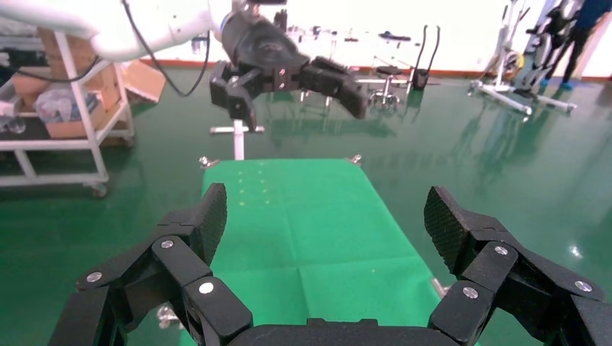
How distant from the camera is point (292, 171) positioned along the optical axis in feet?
3.676

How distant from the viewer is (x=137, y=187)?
5.760 feet

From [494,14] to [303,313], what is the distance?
430.9cm

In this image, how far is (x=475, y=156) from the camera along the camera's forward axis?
2.422 m

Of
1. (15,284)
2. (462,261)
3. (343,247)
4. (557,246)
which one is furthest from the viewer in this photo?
(557,246)

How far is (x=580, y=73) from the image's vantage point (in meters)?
4.157

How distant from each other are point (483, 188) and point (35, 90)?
8.593 ft

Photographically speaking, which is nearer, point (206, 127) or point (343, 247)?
point (343, 247)

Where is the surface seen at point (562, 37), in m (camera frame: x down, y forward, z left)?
(-1.429, 3.190, -2.604)

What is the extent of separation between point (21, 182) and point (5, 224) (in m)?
0.262

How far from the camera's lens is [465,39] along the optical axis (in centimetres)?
378.3

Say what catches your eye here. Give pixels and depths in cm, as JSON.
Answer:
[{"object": "bare cloth", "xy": [303, 217], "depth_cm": 92.0}]

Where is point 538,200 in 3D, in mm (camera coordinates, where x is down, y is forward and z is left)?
(152, 2018, -1493)

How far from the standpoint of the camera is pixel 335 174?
3.653 ft

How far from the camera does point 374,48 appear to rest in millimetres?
3555

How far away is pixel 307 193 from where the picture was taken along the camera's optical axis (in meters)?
1.014

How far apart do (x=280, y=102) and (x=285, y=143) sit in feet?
2.917

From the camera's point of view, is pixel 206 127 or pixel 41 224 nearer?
pixel 41 224
